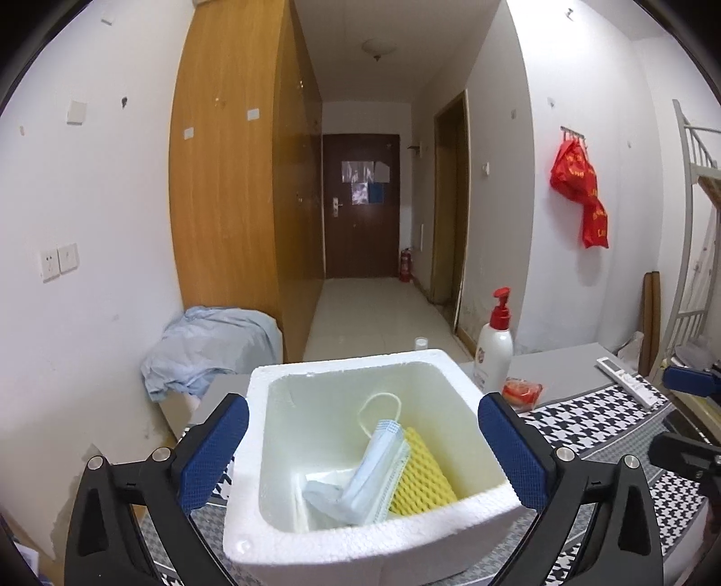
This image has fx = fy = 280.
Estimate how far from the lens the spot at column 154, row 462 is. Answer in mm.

57

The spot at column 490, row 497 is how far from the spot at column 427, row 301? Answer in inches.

118.6

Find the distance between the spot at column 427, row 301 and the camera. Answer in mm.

3043

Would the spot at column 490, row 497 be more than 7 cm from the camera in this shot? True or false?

True.

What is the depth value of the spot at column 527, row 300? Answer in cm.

130.4

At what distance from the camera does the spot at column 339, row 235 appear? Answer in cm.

370.1

